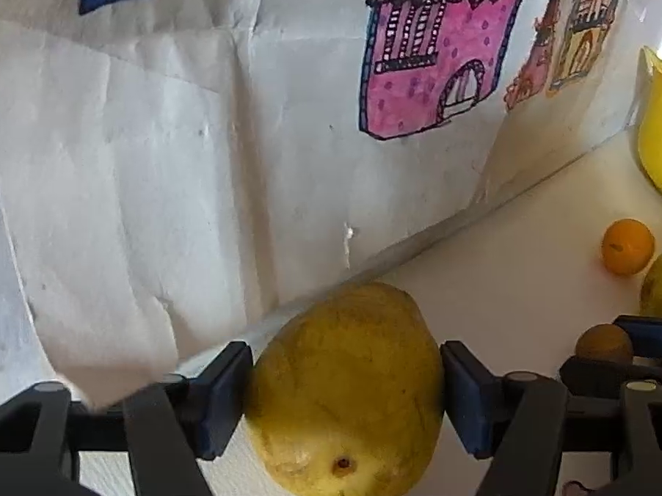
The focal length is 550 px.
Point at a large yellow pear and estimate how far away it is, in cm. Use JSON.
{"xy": [347, 397], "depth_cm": 11.7}
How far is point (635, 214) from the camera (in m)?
0.36
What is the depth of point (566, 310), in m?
0.25
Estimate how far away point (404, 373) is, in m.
0.12
